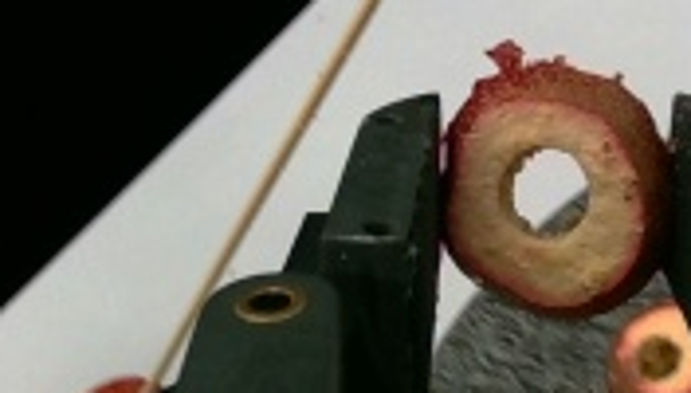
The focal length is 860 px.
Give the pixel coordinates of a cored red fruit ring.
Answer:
[555,182]

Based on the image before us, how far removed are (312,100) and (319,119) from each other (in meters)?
0.026

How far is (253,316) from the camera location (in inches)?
2.85

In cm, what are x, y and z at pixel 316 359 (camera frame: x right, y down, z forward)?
(-0.2, 1.2, 6.6)

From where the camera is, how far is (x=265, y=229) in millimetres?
380

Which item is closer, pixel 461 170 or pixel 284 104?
pixel 461 170

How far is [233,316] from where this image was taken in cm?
7.2

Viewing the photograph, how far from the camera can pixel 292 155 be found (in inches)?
16.22

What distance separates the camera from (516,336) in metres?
0.219

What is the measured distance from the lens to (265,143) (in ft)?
1.436

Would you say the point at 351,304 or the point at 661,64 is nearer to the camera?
the point at 351,304

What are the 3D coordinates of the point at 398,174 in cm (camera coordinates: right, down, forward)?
(0.6, -0.2, 8.7)

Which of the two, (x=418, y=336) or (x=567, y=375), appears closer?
(x=418, y=336)

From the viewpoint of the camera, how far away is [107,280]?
443 millimetres

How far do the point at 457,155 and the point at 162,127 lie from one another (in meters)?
1.251

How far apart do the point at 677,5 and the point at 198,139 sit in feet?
0.954

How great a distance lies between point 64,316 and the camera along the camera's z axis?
0.447 metres

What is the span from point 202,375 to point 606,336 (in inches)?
6.36
